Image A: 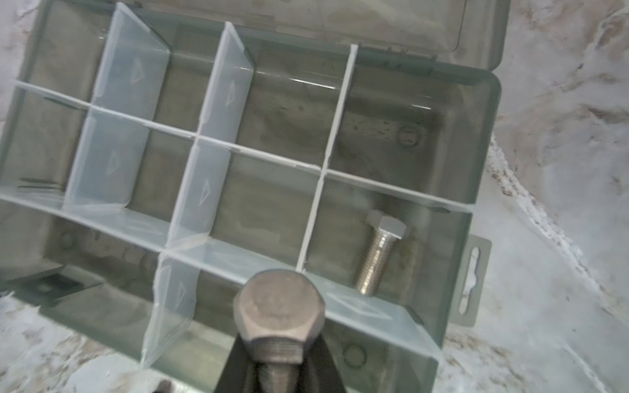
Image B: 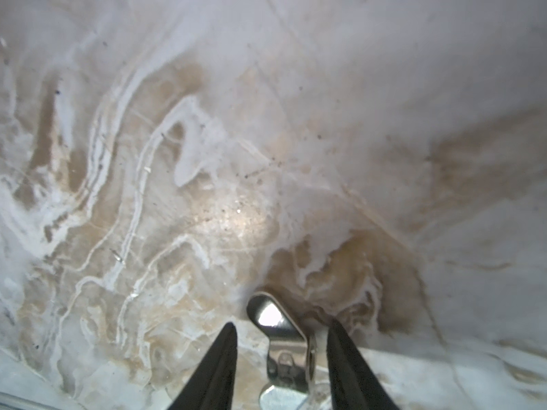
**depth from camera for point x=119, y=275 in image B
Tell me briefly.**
Point x=119, y=275 in image B is at a depth of 11.5cm.

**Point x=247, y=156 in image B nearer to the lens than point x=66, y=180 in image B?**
Yep.

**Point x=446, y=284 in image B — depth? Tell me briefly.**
The depth at point x=446, y=284 in image B is 7.6cm.

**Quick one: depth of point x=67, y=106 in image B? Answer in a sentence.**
Along the camera's viewing axis, point x=67, y=106 in image B is 8.6cm out.

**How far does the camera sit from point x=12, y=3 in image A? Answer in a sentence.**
The camera sees point x=12, y=3 in image A at a depth of 21.3cm.

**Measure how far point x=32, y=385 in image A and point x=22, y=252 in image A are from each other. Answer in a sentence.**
Measured in 3D, the distance from point x=32, y=385 in image A to point x=22, y=252 in image A is 10.4cm.

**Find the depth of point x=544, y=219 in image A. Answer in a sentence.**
Point x=544, y=219 in image A appears at a camera distance of 19.2cm.

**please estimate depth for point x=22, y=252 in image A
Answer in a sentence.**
The distance between the lens and point x=22, y=252 in image A is 19.1cm.

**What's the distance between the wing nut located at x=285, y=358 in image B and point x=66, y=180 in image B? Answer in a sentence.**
The estimated distance from point x=66, y=180 in image B to the wing nut located at x=285, y=358 in image B is 11.4cm.

